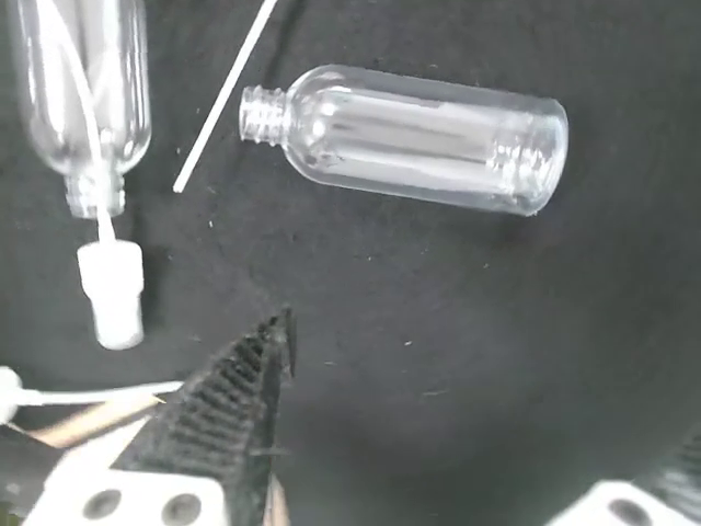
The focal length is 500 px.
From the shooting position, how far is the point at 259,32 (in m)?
0.188

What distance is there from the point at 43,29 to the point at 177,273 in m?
0.101

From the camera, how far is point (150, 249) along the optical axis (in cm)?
21.1

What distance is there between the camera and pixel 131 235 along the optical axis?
209mm

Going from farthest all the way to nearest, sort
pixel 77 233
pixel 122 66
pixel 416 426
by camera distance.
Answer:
pixel 416 426, pixel 77 233, pixel 122 66

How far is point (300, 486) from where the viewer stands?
255 millimetres

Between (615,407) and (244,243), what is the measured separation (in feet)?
0.658

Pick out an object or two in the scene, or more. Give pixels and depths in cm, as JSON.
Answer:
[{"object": "bare bottle", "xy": [405, 136], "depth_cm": 18.2}]

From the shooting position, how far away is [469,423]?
249 millimetres

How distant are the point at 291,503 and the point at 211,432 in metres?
0.193

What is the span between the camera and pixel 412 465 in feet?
0.835

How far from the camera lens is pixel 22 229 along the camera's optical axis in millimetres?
206

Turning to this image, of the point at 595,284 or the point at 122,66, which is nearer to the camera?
the point at 122,66

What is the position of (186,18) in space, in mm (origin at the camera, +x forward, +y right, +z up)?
(185, -58, 89)

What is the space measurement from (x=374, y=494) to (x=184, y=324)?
5.20 inches

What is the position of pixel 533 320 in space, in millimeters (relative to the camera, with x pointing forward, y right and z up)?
(233, 89, -29)

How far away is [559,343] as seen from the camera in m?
0.238
